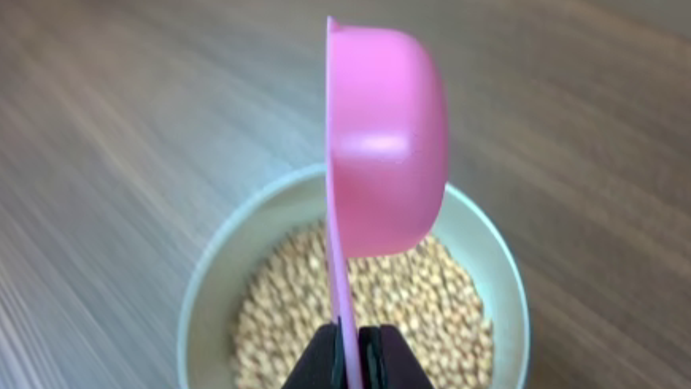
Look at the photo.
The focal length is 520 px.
Between the spot at pixel 142,259 and the spot at pixel 474,377, the object deeper in the scene is the spot at pixel 142,259.
Going straight from the spot at pixel 598,310 to the spot at pixel 142,259 covers 32.7 cm.
The range from the camera to the spot at pixel 320,161 is 41.3 cm.
The image puts the spot at pixel 634,265 at a depth of 32.1 cm.
Between the spot at pixel 70,227 and the spot at pixel 598,310, the one that comes first in depth is the spot at pixel 598,310.
The range from the camera to the spot at pixel 434,340 is 28.1 cm.
In the real scene, the spot at pixel 434,340 and the spot at pixel 474,377 are separated by 2.8 cm, point to point.
